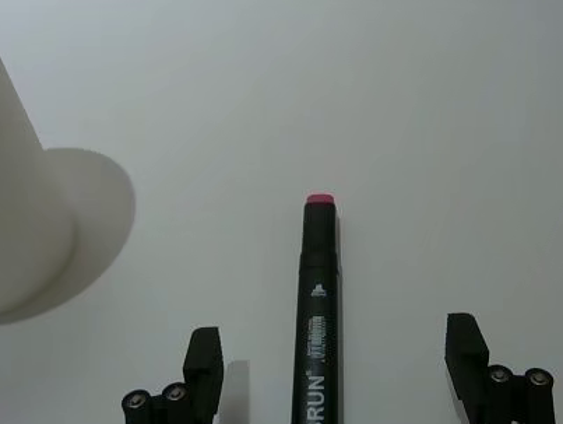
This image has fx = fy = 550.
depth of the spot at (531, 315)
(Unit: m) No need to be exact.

0.21 m

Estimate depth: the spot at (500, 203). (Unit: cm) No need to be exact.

24 cm

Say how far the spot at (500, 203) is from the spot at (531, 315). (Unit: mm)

52 mm

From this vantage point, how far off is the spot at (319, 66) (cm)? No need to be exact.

30 cm

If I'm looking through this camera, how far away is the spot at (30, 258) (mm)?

216 mm

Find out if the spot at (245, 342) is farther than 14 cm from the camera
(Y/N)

Y

